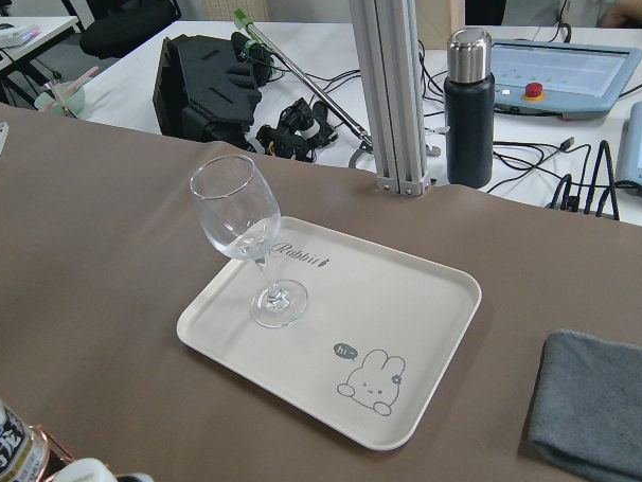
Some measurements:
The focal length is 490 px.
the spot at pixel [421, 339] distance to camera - 51.4 cm
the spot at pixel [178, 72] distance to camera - 100.8 cm
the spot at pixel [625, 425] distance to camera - 40.9 cm
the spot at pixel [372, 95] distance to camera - 58.3 cm
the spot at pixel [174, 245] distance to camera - 70.8 cm
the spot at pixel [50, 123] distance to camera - 109.0 cm
